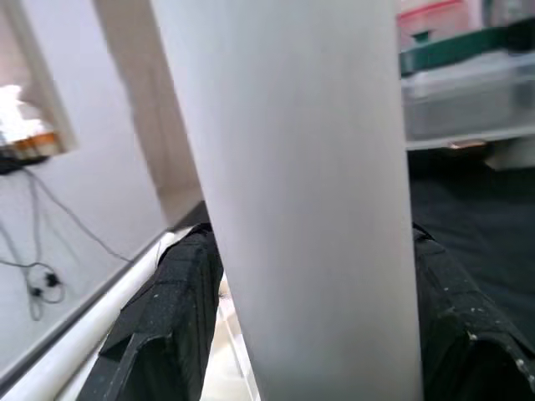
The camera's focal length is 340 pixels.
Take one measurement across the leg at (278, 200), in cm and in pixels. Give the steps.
True size ≈ 3.7 cm
Endpoints: (207, 206), (409, 191)
Apparent size = √((409 - 207)² + (206 - 191)²) = 203 px
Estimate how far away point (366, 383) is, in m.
0.064
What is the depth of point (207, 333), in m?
0.074
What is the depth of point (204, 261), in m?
0.077
